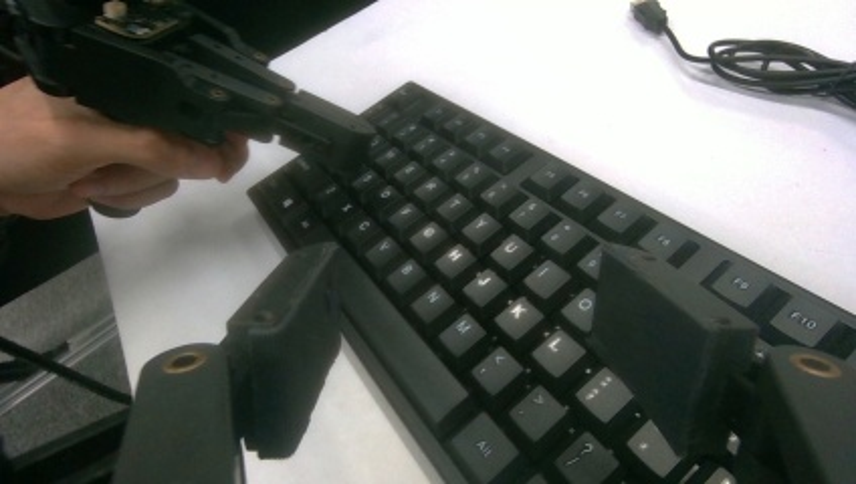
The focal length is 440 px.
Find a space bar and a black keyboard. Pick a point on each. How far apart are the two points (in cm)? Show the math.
Space bar: pixel (439, 398), depth ≈ 15.0 cm
Black keyboard: pixel (471, 220), depth ≈ 19.7 cm
Gap across the image ≈ 6.5 cm
Depth gap = 19.7 − 15.0 = 4.7 cm
Straight-line distance = √(gap across the image² + depth gap²) = √(6.5² + 4.7²) = 8.0 cm
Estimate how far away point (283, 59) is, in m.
0.399
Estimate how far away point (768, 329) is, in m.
0.136
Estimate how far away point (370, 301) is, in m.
0.185
